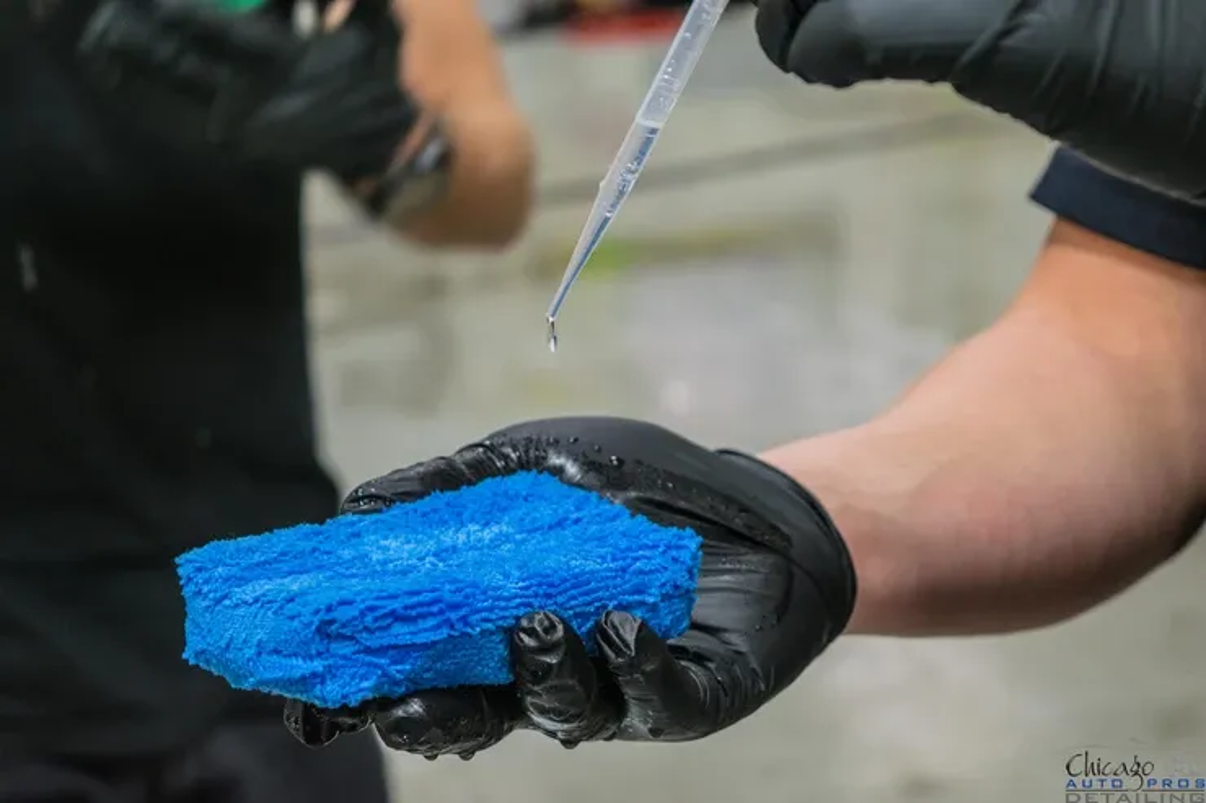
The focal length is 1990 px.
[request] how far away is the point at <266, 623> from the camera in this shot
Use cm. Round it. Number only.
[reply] 45
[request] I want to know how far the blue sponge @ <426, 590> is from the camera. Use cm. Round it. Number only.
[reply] 46
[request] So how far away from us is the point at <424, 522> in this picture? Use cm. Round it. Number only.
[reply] 49
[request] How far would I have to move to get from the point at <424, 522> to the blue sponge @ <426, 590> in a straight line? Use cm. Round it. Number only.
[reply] 3
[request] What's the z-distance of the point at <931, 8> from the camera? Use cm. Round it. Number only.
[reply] 50
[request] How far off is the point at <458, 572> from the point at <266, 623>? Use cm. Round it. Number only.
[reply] 5
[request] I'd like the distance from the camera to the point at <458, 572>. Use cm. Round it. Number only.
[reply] 46
